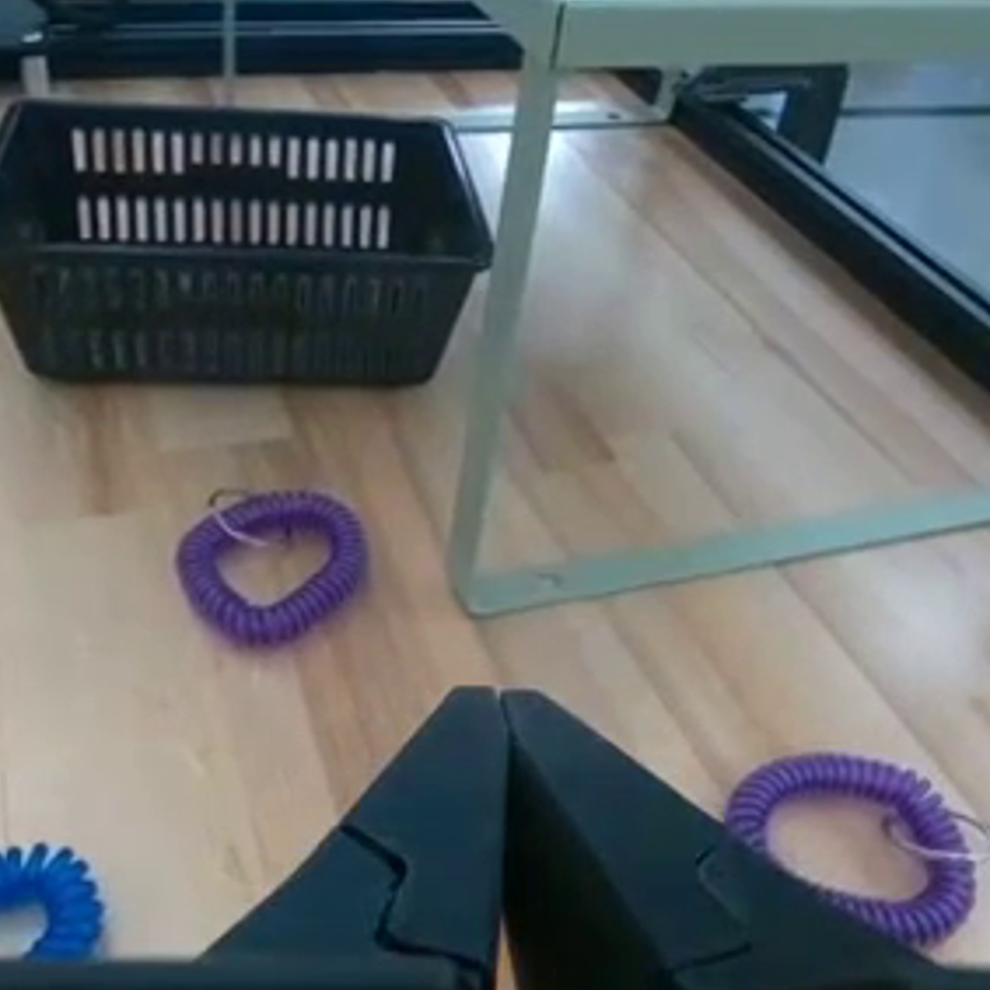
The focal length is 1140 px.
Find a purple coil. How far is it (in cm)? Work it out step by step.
Pixel: (271, 512)
Endpoints: (192, 606), (358, 524)
Apparent size = √((358 − 192)² + (606 − 524)²) = 185 px
Physical size ≈ 5.1 cm
Depth = focal length × physical size ÷ apparent size = 1140 × 5.1 ÷ 185 = 31.4 cm
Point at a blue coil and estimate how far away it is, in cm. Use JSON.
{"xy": [8, 879], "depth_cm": 22.1}
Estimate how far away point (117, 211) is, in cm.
41.1
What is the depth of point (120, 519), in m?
0.314
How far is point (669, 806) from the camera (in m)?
0.079
